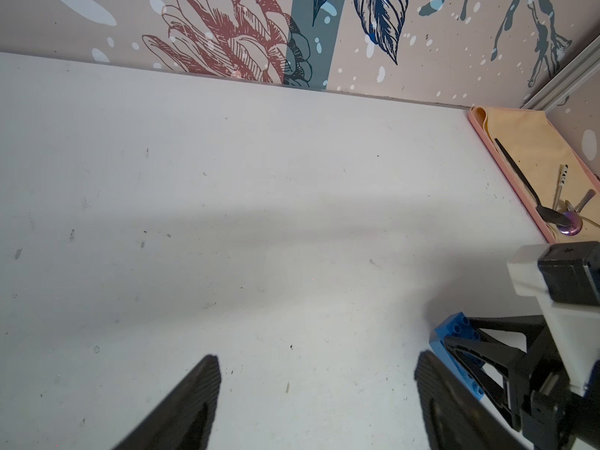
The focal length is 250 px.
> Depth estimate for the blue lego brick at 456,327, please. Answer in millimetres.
262
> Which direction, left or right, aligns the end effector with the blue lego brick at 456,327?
right
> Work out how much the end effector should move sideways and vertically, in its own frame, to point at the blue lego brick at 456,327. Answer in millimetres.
right: 146 / down: 123
